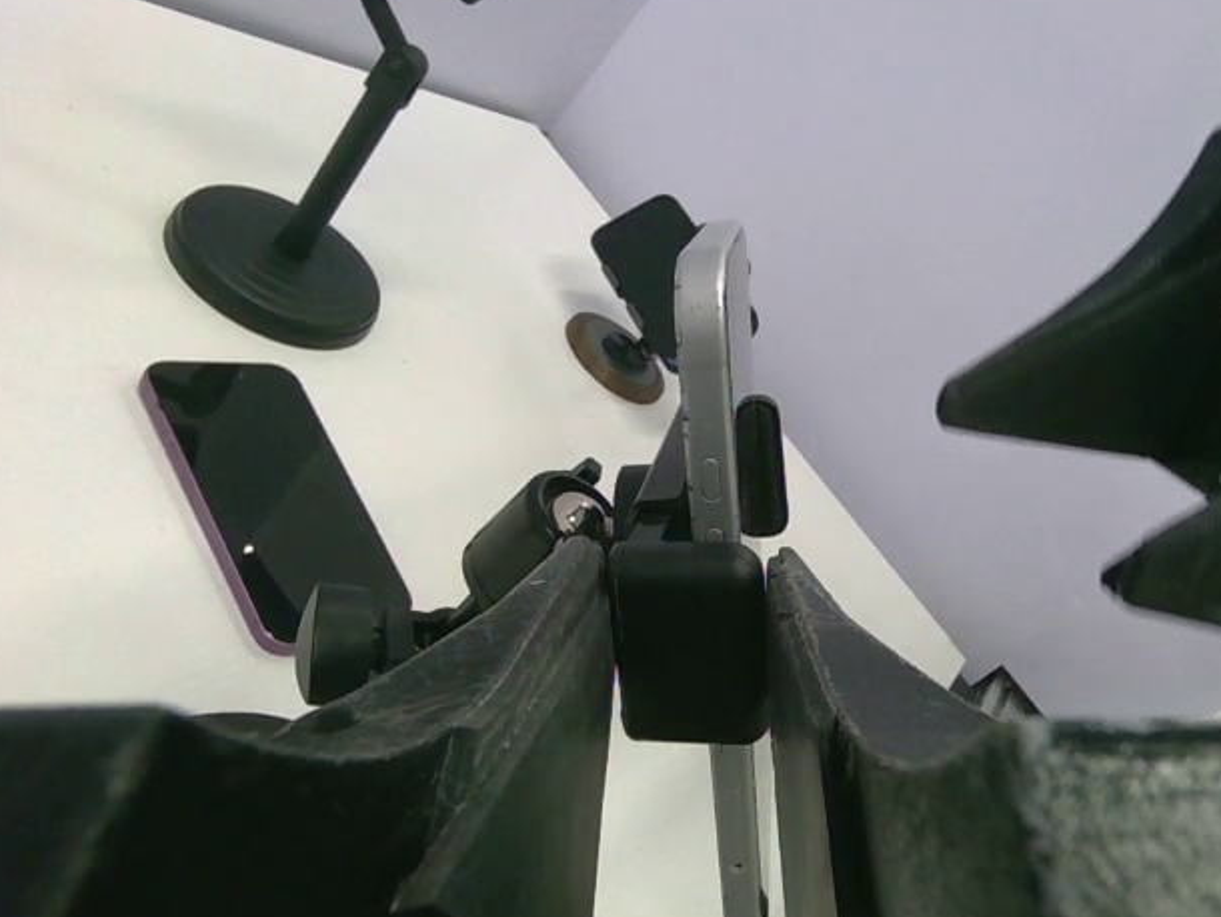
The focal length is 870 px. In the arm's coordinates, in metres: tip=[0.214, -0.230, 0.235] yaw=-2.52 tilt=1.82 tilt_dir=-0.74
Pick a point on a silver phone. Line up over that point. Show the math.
Silver phone: pixel (715, 311)
Going straight down, the gripper lands at: (691, 556)
Gap right in the image ≈ -0.026 m (as if seen from straight overhead; perspective puts the point's pixel right of the landing spot)
Gap up in the image ≈ 0.000 m
Image right, in the arm's axes = (cos(yaw), sin(yaw)) = (cos(-2.52), sin(-2.52)) = (-0.813, -0.582)
Image up, in the arm's axes = (-sin(yaw), cos(yaw)) = (0.582, -0.813)
Move = gap right × image right + gap up × image up = -0.026 × (-0.813, -0.582) + 0.000 × (0.582, -0.813) = (0.021, 0.015) m
New position = tip + move = (0.214, -0.230) + (0.021, 0.015) = (0.235, -0.215) m
Length of the move = √(0.021² + 0.015²) = 0.026 m
Lined up before the move (within 0.02 m)? 0.026 ≥ 0.02, so no
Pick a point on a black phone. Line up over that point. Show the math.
Black phone: pixel (285, 519)
Going straight down, the gripper lands at: (691, 556)
Gap right in the image ≈ -0.059 m
Gap up in the image ≈ 0.180 m
Image right, in the arm's axes = (cos(yaw), sin(yaw)) = (cos(-2.52), sin(-2.52)) = (-0.813, -0.582)
Image up, in the arm's axes = (-sin(yaw), cos(yaw)) = (0.582, -0.813)
Move = gap right × image right + gap up × image up = -0.059 × (-0.813, -0.582) + 0.180 × (0.582, -0.813) = (0.153, -0.112) m
New position = tip + move = (0.214, -0.230) + (0.153, -0.112) = (0.367, -0.342) m
Length of the move = √(0.153² + (-0.112)²) = 0.190 m
Lined up before the move (within 0.02 m)? 0.190 ≥ 0.02, so no
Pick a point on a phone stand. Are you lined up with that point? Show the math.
Phone stand: pixel (261, 255)
Going straight down, the gripper lands at: (691, 556)
Gap right in the image ≈ -0.147 m
Gap up in the image ≈ 0.325 m
Image right, in the arm's axes = (cos(yaw), sin(yaw)) = (cos(-2.52), sin(-2.52)) = (-0.813, -0.582)
Image up, in the arm's axes = (-sin(yaw), cos(yaw)) = (0.582, -0.813)
Move = gap right × image right + gap up × image up = -0.147 × (-0.813, -0.582) + 0.325 × (0.582, -0.813) = (0.309, -0.179) m
New position = tip + move = (0.214, -0.230) + (0.309, -0.179) = (0.523, -0.409) m
Length of the move = √(0.309² + (-0.179)²) = 0.357 m
Lined up (within 0.02 m)? 0.357 ≥ 0.02, so no
